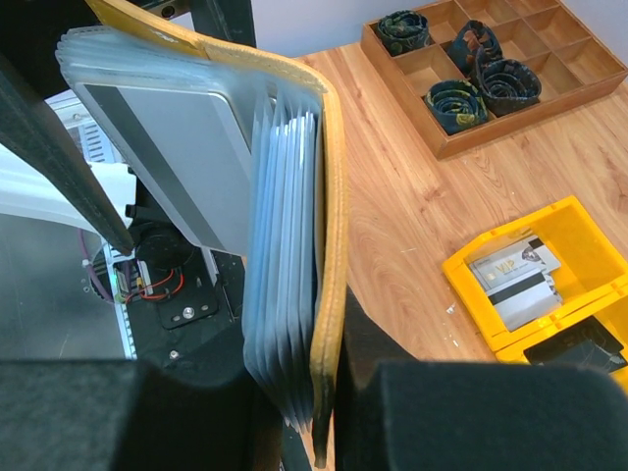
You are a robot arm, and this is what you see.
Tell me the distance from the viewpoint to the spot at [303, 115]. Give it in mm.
94 mm.
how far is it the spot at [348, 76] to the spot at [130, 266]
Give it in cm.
About 44.5 cm, straight-line.
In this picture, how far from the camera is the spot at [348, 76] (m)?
Approximately 0.693 m.
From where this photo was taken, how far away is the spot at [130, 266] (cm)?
Somewhere near 54.4 cm.
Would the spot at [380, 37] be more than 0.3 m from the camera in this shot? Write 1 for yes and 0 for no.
1
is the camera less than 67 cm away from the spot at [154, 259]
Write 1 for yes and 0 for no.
1
